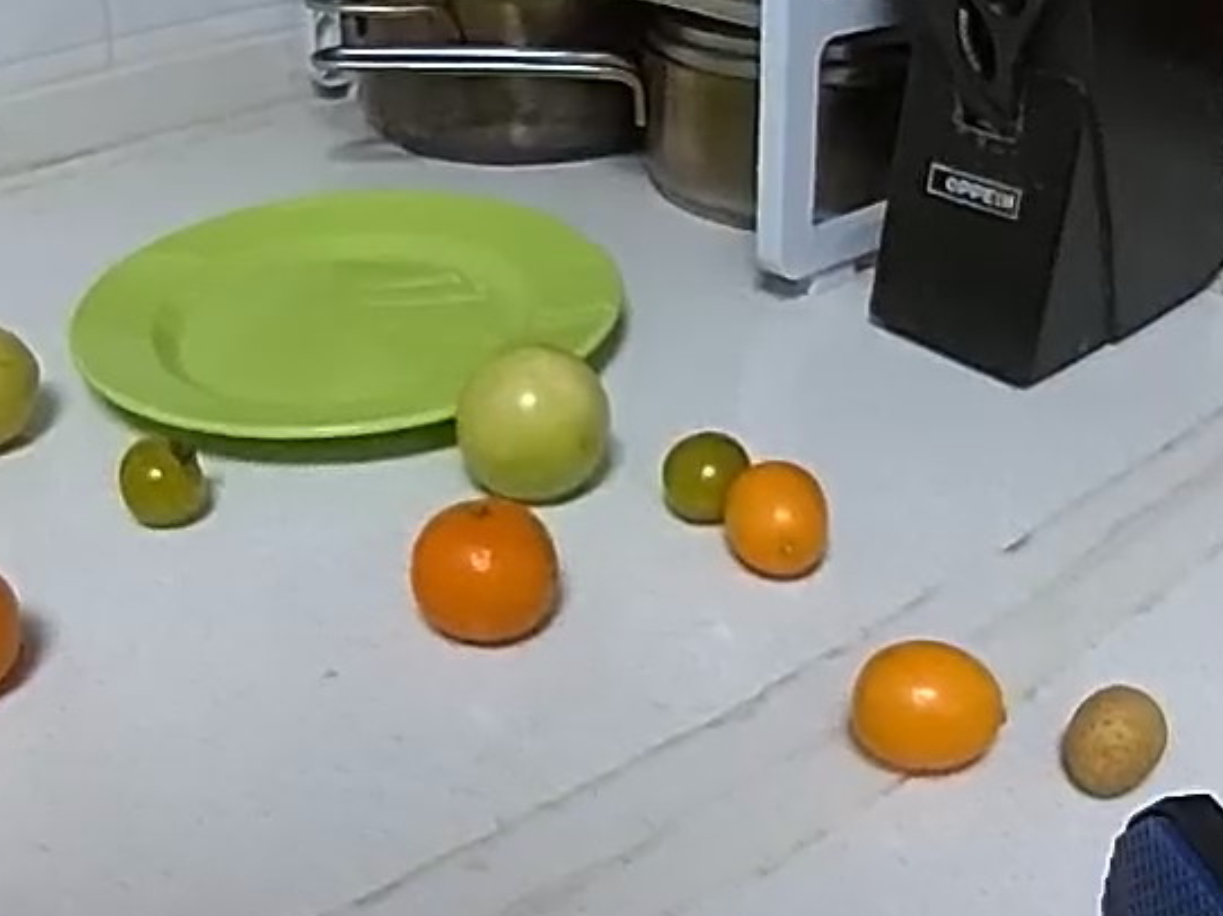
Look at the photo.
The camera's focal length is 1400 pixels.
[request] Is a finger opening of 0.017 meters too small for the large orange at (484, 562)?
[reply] yes
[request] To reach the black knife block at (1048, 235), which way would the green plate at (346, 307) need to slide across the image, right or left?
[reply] right
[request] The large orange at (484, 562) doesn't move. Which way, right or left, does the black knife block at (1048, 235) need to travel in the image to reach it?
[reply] left
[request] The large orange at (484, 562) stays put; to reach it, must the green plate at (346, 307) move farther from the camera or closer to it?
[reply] closer
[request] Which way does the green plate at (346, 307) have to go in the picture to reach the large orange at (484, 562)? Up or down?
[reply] down
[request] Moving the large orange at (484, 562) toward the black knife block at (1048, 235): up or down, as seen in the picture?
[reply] up
